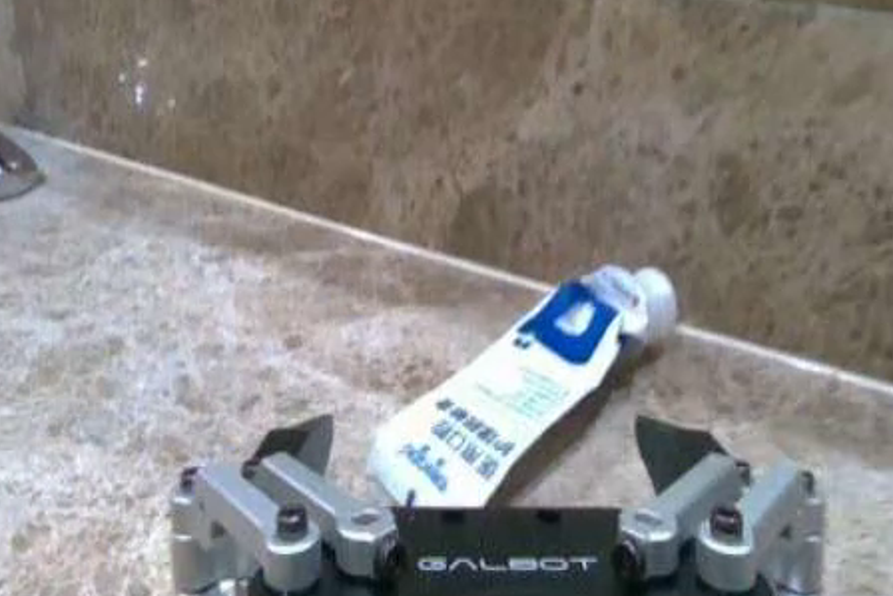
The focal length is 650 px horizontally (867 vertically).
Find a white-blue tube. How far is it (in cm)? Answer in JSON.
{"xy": [507, 401], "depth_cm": 24.8}
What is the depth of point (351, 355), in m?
0.300
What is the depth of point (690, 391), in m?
0.285
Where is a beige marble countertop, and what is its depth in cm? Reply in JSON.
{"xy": [110, 393], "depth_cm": 27.7}
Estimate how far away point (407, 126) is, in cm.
36.2
